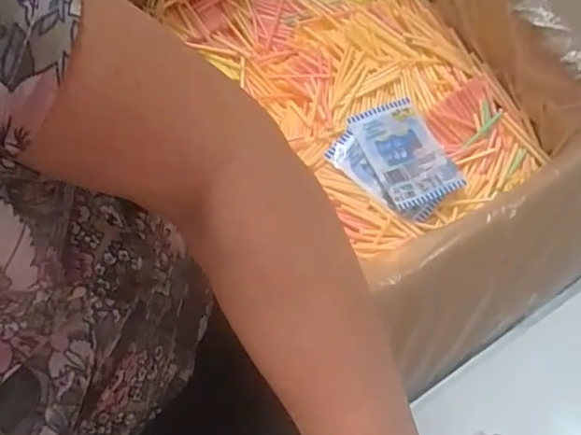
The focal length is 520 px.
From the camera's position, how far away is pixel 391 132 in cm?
47.0

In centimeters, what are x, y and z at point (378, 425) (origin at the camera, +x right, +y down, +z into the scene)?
(4.1, 9.6, 23.9)

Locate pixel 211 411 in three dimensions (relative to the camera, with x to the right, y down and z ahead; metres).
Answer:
(-0.066, 0.161, 0.432)

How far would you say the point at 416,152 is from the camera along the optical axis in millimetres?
462

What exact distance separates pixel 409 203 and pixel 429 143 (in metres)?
0.064

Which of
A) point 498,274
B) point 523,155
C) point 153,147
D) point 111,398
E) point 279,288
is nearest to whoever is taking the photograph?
point 153,147

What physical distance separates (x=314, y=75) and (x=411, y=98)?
0.097 meters

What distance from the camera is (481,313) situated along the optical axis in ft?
1.227

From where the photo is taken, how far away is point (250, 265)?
0.224m

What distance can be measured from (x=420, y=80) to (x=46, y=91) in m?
0.392

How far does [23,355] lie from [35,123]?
111mm

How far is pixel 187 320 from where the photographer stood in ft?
1.262

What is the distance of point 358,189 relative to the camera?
0.458 m

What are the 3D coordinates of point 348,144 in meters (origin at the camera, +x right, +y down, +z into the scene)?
(0.053, -0.066, 0.469)

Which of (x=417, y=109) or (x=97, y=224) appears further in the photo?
(x=417, y=109)

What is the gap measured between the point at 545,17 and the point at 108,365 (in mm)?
395

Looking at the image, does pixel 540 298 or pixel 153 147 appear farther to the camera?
pixel 540 298

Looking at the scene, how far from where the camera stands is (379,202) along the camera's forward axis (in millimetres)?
451

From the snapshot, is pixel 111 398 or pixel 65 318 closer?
pixel 65 318

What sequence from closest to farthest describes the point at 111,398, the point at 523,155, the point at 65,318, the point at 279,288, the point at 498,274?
1. the point at 279,288
2. the point at 65,318
3. the point at 111,398
4. the point at 498,274
5. the point at 523,155

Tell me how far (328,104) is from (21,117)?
1.136ft

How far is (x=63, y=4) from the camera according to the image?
0.175 m

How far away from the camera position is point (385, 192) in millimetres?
451
